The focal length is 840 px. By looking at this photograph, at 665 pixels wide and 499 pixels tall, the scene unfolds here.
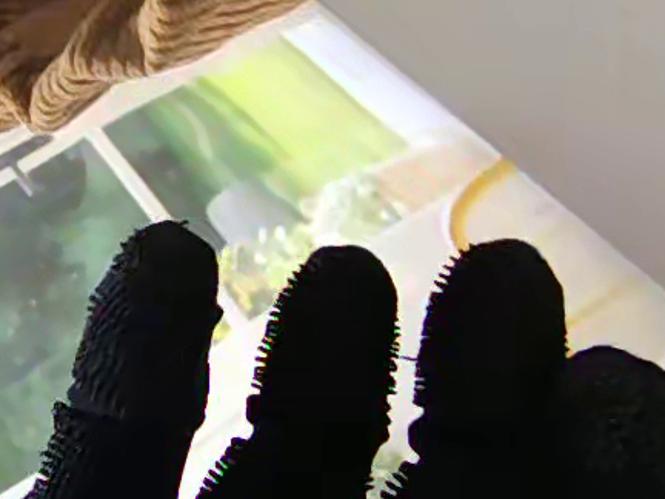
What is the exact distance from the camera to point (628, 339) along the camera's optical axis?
0.548m

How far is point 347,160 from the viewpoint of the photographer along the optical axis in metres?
0.614

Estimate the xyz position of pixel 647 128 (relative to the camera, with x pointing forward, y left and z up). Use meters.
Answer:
(0.447, -0.148, 0.059)

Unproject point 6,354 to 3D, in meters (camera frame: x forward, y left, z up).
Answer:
(0.552, 0.224, -0.074)

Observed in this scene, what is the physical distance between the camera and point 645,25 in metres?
0.397

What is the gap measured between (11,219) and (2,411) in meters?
0.146

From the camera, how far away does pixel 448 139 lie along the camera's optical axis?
623 mm

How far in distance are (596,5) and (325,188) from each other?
0.766 feet

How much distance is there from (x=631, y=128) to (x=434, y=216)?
0.156m

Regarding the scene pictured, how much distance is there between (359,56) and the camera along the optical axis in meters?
0.667

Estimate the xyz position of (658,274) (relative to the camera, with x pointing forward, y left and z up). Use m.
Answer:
(0.539, -0.182, -0.014)

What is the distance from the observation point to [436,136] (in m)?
0.624

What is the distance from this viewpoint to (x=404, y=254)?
57.4cm

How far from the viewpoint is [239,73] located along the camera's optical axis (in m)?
0.658

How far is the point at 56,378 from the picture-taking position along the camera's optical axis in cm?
54.3
